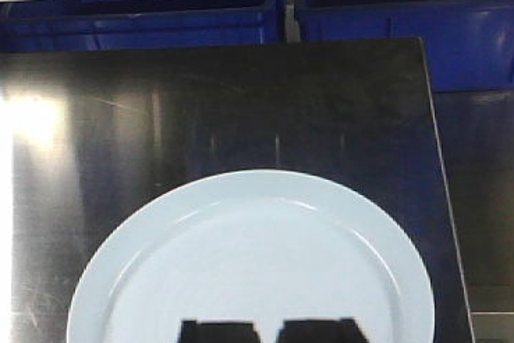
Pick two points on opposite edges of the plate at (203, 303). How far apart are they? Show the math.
True size ≈ 18.6 cm
Edge pixels: (68, 329), (421, 262)
Apparent size = √((421 - 68)² + (329 - 262)²) = 359 px
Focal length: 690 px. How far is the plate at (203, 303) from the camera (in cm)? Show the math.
Distance from the camera = focal length · true size / apparent size = 690 · 18.6 / 359 = 35.7 cm
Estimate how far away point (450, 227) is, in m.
0.399
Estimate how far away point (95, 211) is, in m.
0.434
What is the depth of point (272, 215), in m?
0.411
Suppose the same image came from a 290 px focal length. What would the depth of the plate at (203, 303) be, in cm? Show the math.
Distance from the camera = focal length · true size / apparent size = 290 · 18.6 / 359 = 15.0 cm
